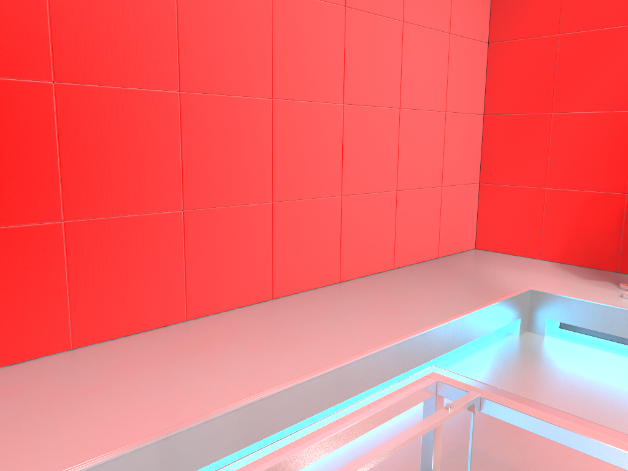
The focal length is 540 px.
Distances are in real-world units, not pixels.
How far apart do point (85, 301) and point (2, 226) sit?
1.37ft

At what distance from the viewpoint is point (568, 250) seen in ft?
12.0

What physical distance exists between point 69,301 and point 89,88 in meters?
0.80

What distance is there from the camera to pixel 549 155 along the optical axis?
12.0ft

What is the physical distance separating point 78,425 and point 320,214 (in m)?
1.69

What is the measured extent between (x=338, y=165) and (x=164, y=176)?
3.45ft

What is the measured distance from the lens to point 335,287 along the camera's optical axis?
302 cm

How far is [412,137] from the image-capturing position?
3.42m

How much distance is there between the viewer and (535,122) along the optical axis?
12.2ft

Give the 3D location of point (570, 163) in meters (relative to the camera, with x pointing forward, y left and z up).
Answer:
(3.57, -1.69, 0.47)

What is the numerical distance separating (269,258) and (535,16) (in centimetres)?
249

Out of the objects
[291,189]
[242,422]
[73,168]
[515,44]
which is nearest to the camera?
[242,422]

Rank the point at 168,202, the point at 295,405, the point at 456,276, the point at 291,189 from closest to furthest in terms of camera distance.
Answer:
the point at 295,405
the point at 168,202
the point at 291,189
the point at 456,276

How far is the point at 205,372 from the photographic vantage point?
1910mm

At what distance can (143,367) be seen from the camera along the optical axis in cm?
195

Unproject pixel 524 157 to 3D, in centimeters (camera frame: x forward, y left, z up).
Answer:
(379, -146, 54)

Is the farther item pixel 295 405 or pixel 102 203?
pixel 102 203

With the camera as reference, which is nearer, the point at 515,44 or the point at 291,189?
the point at 291,189

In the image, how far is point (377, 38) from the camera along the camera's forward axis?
3070 millimetres

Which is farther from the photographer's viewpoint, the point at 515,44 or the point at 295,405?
the point at 515,44

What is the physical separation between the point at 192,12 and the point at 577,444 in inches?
84.5

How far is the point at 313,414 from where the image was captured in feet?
6.29

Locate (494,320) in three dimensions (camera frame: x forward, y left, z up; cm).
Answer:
(279, -92, -44)
